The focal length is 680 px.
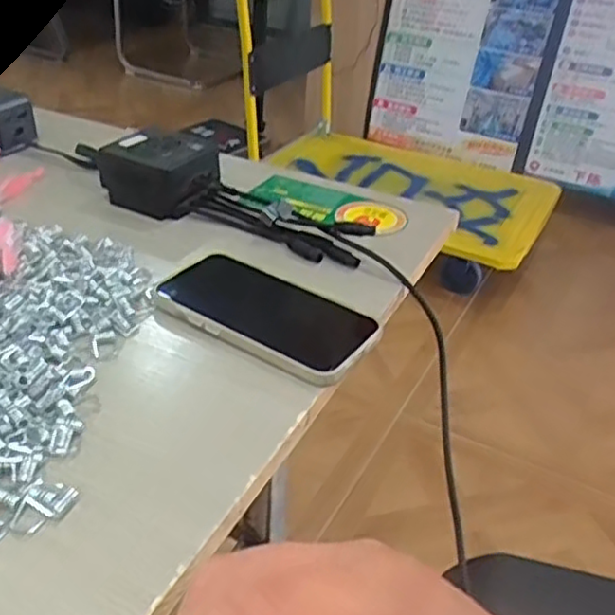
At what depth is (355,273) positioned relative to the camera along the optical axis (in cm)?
50.9

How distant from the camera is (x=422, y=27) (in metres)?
2.264

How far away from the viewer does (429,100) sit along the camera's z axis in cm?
235.7

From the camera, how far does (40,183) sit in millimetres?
608

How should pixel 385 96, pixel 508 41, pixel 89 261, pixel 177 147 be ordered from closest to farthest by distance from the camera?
1. pixel 89 261
2. pixel 177 147
3. pixel 508 41
4. pixel 385 96

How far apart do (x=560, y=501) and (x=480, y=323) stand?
1.872 feet

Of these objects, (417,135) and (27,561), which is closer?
(27,561)

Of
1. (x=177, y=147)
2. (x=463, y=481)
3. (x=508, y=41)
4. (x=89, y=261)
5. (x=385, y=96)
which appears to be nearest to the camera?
(x=89, y=261)

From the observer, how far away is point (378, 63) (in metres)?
2.500

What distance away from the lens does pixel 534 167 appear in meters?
2.274

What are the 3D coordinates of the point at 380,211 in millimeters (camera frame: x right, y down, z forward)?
(63, -83, 591)

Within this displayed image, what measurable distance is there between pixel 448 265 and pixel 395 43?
99.6cm

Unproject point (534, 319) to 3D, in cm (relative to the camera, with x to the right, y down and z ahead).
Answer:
(58.6, 3.2, 175.8)

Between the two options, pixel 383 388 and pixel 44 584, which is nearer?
pixel 44 584

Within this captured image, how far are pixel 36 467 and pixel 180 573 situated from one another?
0.095 m

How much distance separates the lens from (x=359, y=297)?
1.607 ft

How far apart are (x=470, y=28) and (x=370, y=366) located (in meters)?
1.305

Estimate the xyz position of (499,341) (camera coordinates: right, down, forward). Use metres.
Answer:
(0.462, 0.082, 1.641)

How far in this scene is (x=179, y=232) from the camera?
1.818 feet

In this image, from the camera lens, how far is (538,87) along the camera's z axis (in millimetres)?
2210

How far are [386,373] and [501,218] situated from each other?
584mm

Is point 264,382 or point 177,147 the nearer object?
point 264,382

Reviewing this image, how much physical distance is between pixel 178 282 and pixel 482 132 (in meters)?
2.072
